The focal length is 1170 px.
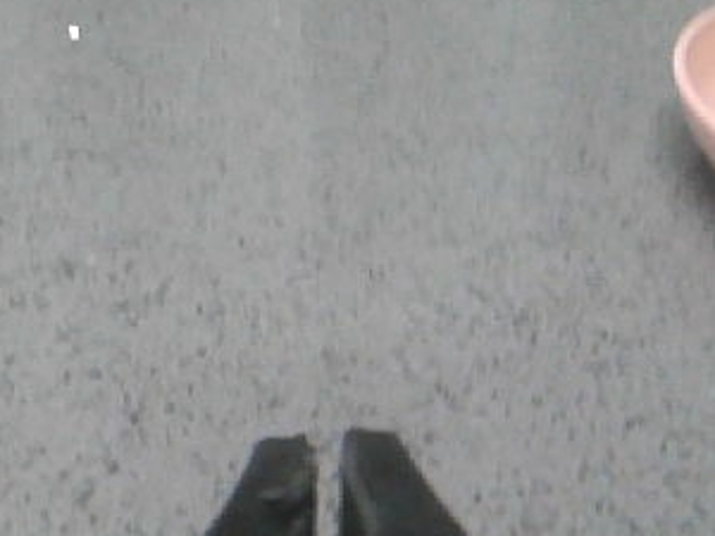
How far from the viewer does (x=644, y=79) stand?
38.6 cm

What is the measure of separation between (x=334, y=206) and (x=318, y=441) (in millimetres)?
96

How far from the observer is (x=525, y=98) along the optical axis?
372mm

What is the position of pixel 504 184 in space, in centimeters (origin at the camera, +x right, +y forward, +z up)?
(4.0, 32.0, 2.3)

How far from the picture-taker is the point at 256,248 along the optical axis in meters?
0.289

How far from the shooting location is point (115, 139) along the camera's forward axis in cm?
34.4

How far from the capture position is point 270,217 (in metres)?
0.303

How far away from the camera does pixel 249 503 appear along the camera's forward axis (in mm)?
96

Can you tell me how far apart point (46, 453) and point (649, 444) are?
0.375ft

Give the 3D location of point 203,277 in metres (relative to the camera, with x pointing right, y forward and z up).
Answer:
(-0.037, 0.277, -0.002)

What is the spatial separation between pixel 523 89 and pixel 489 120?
0.095ft

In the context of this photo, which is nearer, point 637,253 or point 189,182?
point 637,253

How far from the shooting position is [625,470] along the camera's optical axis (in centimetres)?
22.0

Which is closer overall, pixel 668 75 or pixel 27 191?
pixel 27 191

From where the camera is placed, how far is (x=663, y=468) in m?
0.221

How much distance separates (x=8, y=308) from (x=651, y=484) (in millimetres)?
144

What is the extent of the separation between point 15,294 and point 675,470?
0.492 feet

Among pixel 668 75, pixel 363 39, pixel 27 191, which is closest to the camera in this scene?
pixel 27 191

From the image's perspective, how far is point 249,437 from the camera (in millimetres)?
227

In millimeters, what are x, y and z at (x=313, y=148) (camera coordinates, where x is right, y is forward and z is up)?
(-13, 340, 35)

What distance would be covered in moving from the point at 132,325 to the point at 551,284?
0.097 m

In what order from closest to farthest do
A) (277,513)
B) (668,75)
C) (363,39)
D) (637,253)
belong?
(277,513)
(637,253)
(668,75)
(363,39)

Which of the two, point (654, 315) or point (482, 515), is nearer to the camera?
point (482, 515)
